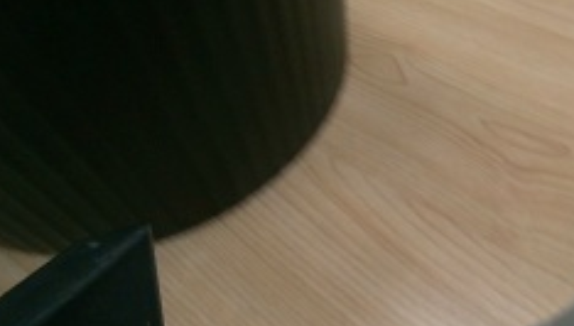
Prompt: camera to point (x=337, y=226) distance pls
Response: 19.2cm.

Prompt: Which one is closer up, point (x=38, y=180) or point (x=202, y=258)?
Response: Point (x=38, y=180).

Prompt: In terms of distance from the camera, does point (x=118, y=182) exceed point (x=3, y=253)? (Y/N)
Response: N.

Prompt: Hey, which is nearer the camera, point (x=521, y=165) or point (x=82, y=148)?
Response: Point (x=82, y=148).

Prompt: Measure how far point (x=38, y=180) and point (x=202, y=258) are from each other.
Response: 5.8cm.

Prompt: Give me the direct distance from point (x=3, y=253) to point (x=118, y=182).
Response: 7.3cm.

